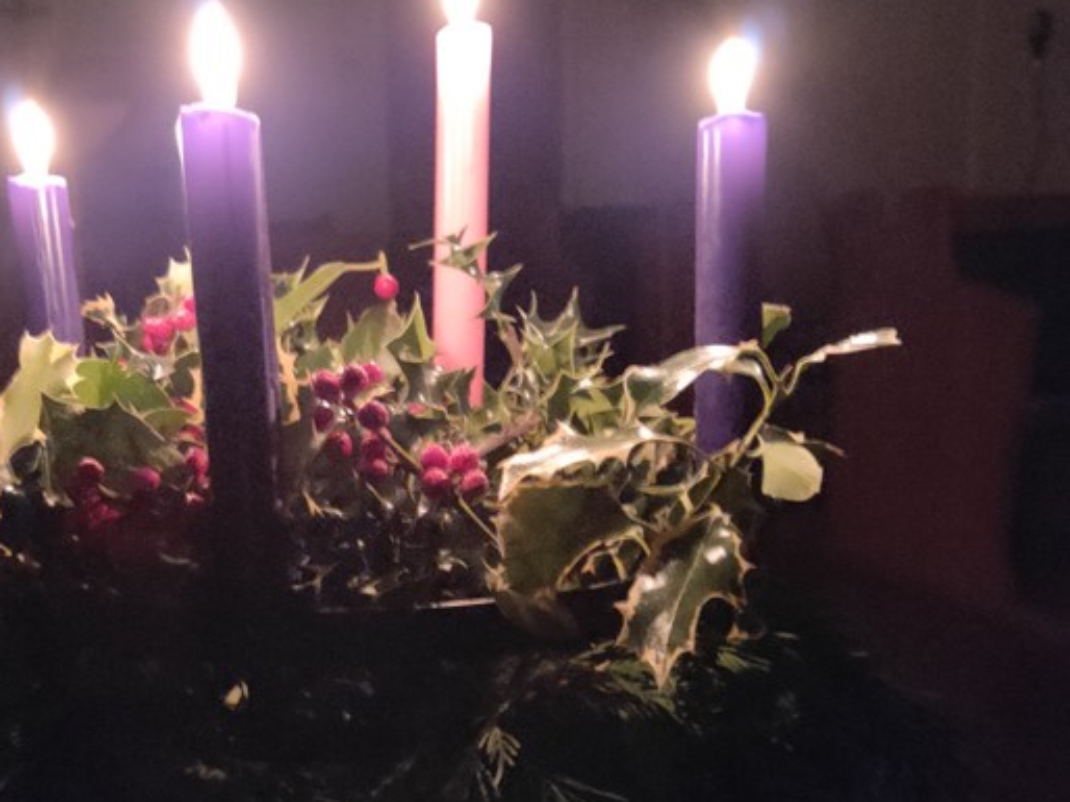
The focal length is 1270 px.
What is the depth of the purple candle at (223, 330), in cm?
41.9
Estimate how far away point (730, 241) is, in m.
0.527
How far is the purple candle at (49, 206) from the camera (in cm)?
64.9
